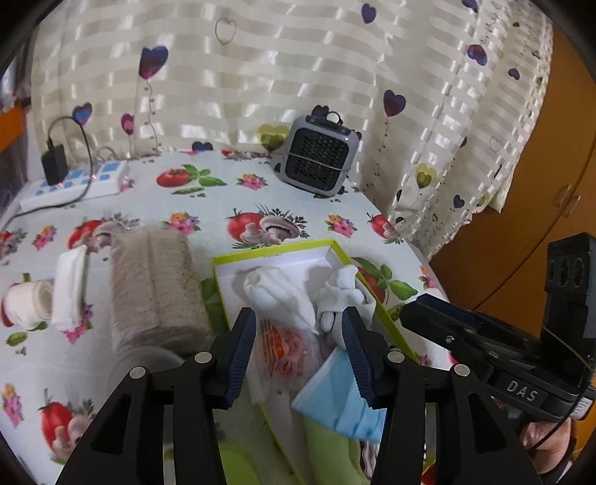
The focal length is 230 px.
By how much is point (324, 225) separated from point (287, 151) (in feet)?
0.48

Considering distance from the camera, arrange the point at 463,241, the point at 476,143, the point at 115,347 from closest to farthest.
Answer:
the point at 115,347, the point at 476,143, the point at 463,241

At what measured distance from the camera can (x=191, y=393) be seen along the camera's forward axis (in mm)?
55

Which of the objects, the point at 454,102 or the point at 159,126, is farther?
the point at 454,102

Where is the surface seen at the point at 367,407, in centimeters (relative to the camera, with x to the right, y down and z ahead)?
(4.6, 10.8, 11.8)

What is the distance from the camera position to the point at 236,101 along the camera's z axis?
0.38 meters

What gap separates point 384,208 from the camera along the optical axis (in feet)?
1.88

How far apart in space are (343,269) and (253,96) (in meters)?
0.37

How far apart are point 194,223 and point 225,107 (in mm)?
253

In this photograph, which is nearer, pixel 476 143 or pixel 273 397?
pixel 273 397

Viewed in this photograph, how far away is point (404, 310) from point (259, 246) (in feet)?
0.66

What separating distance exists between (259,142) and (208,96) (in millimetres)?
161

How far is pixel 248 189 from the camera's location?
1.252ft

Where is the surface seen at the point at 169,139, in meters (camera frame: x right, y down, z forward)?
(-0.264, -0.216, 0.387)

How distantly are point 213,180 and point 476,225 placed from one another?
0.94 meters

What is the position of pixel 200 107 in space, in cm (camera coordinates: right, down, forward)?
(-18.5, -25.9, 35.6)

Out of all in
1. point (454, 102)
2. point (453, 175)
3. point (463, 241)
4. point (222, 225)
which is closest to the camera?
point (222, 225)

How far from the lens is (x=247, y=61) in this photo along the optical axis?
31.7 centimetres

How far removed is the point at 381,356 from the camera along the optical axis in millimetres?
76

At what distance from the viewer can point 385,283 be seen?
11.95 inches

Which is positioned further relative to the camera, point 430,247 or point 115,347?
point 430,247

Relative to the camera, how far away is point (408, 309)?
0.13 m

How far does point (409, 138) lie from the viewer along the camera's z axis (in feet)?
1.44
